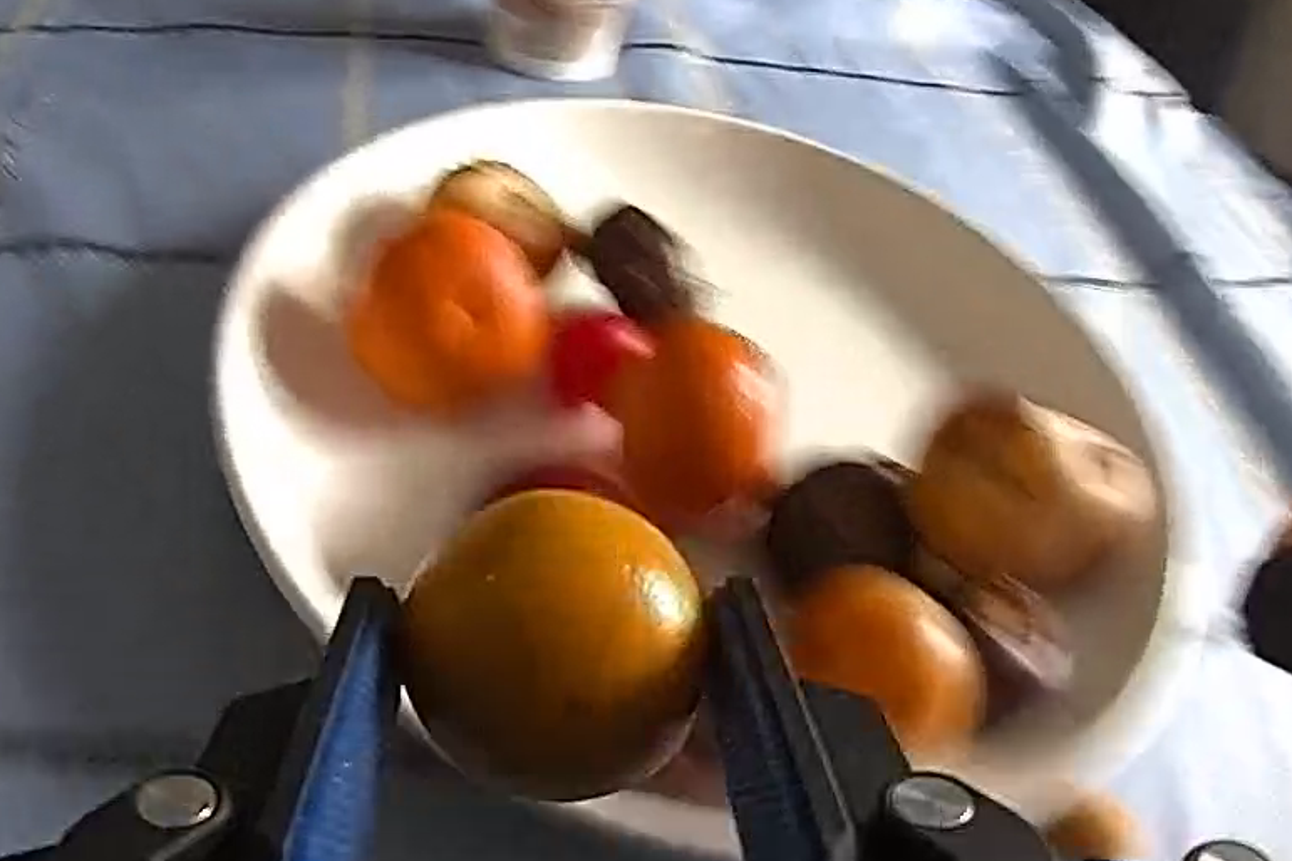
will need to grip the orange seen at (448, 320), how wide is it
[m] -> Approximately 0.048m.
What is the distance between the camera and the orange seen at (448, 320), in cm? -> Approximately 23.7cm.
